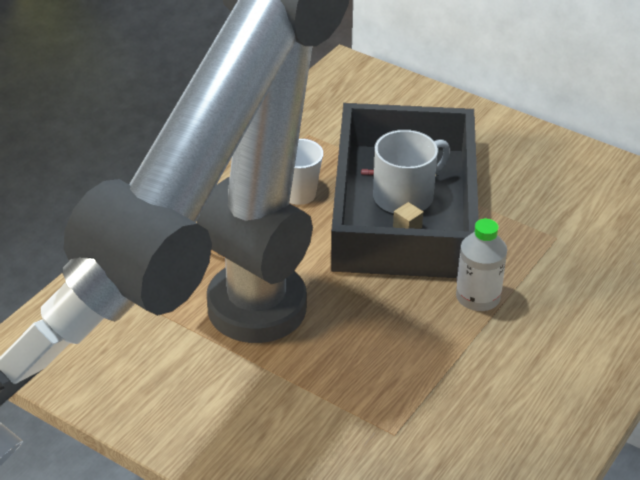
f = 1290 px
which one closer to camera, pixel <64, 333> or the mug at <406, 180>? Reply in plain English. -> Depth-wise, of pixel <64, 333> and the mug at <406, 180>, the nearer is pixel <64, 333>.
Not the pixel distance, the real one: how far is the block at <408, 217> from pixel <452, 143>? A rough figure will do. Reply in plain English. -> The 3D distance between the block at <408, 217> and pixel <452, 143> comes to 0.2 m.
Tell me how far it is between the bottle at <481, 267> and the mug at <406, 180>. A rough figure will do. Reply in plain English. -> The real-world distance between the bottle at <481, 267> and the mug at <406, 180> is approximately 0.2 m.
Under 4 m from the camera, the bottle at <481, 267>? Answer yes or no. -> Yes.
